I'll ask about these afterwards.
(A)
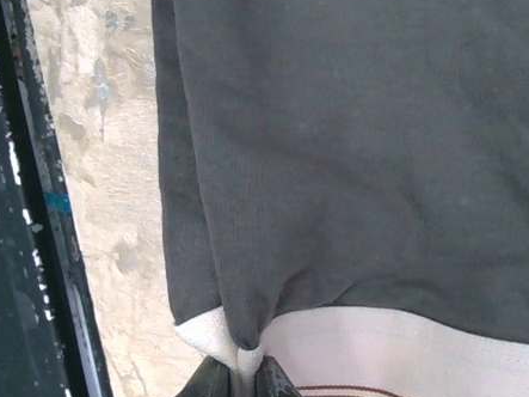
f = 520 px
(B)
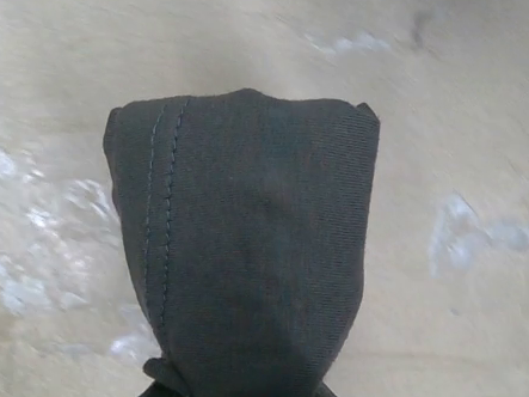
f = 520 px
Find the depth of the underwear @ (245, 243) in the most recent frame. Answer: 9.9 centimetres.
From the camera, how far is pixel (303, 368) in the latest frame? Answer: 10.0 centimetres.
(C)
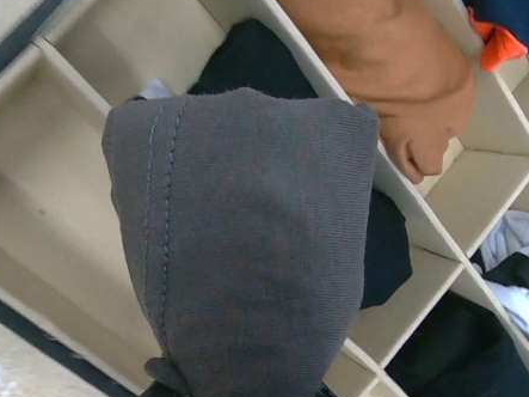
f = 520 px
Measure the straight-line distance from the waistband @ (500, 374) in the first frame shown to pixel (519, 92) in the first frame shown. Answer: 8.9 centimetres.
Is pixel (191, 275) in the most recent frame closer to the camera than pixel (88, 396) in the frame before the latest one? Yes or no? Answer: Yes.
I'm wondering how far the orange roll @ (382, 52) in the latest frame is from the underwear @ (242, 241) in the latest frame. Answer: 10.6 centimetres.
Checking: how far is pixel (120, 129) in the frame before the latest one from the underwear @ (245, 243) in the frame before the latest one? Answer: 3.7 centimetres.
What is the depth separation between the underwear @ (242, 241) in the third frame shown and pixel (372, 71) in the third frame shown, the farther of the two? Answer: 8.0 centimetres.
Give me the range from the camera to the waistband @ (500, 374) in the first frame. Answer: 16.6 centimetres.
